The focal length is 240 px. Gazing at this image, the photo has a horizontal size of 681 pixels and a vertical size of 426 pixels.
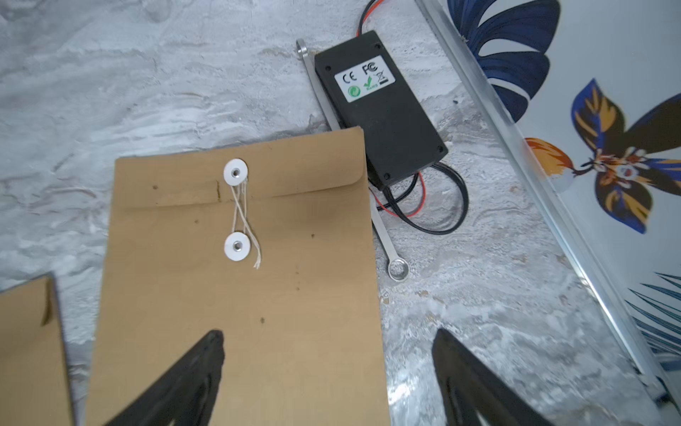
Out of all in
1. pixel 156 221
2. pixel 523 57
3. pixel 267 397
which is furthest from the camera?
pixel 523 57

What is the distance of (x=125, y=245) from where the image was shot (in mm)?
218

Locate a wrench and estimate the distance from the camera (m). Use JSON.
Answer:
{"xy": [396, 271], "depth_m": 0.219}

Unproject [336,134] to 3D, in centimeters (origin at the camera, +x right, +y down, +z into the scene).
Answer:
(0.7, -6.8, 23.5)

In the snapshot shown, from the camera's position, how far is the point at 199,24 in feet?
0.89

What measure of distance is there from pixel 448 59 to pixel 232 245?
0.997 ft

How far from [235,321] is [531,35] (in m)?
0.38

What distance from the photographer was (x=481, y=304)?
21.5 cm

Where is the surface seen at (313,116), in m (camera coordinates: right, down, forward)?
(-0.017, -0.090, 0.250)

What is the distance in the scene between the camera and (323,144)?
0.23m

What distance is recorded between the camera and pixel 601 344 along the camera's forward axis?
0.686 ft

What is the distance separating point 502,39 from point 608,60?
0.10m

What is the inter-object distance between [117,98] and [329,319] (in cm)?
30.0

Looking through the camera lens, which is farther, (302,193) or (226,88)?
(226,88)

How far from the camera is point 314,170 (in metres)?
0.23

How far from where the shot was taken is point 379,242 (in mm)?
224

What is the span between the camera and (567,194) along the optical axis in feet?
0.82

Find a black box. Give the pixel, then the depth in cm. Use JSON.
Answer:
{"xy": [380, 110], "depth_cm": 22.6}
